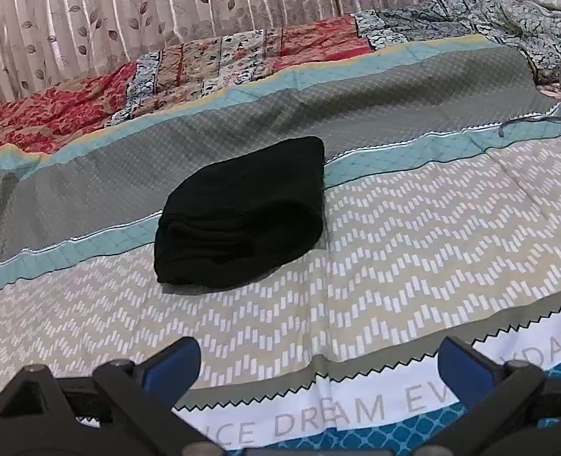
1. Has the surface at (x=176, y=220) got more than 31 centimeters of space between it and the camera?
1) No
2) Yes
2)
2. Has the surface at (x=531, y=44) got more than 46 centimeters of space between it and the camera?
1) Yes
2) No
1)
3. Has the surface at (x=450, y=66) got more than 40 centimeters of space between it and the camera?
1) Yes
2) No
1)
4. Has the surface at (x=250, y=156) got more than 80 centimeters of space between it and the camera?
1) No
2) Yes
1)
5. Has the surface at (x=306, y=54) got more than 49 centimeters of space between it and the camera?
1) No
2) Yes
2)
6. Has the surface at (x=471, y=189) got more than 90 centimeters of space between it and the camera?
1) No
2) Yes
1)
